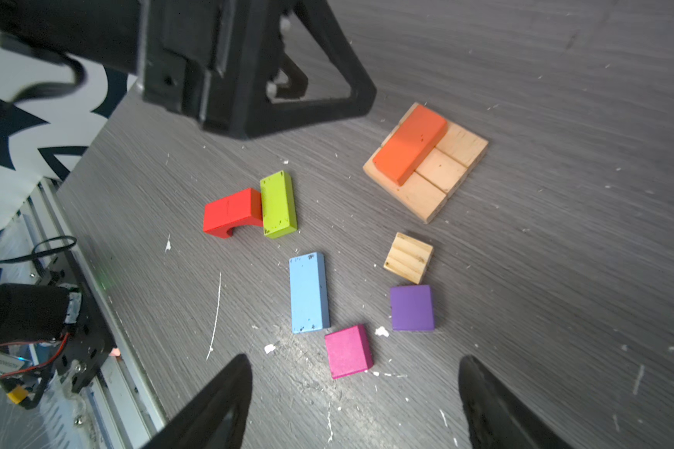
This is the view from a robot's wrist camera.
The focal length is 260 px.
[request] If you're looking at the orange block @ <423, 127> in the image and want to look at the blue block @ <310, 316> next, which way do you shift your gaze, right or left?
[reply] left
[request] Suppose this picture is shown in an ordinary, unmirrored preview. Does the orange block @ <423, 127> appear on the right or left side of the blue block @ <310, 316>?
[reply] right
